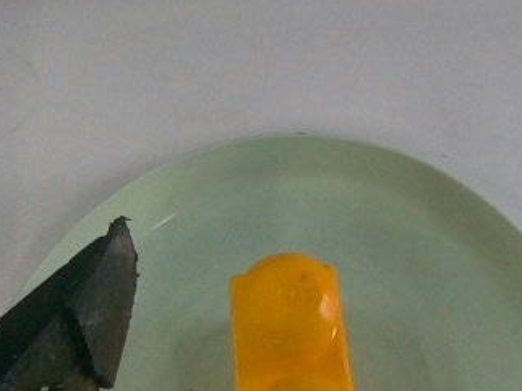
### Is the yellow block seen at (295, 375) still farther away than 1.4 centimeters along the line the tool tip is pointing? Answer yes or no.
Yes

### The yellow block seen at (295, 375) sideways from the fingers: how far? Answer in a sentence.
The arm's lateral step to align the jaws with the yellow block seen at (295, 375) is 0.8 inches to the left.

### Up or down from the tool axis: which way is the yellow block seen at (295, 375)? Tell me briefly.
It's down.

